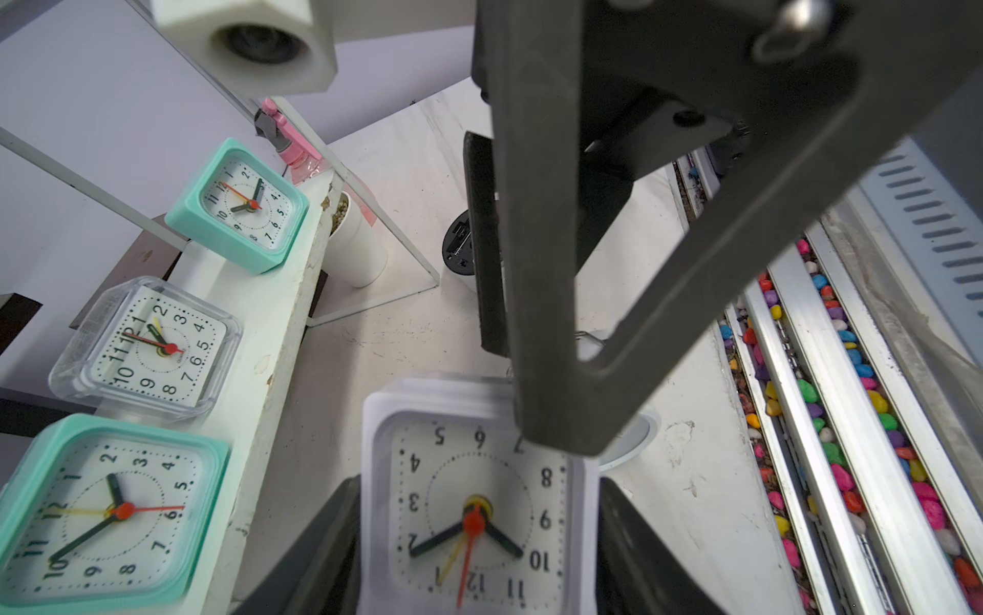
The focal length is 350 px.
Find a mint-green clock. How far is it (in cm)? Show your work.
Location: (240, 210)
Edges: (215, 251), (272, 171)
Size in the image = sqrt((272 - 215)^2 + (251 - 171)^2) = 98 px
True size: about 6.5 cm
Depth = focal length * true size / size in the image = 350 * 6.5 / 98 = 23.2 cm
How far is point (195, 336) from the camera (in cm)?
20.1
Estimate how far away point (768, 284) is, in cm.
25.8
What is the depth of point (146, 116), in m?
0.556
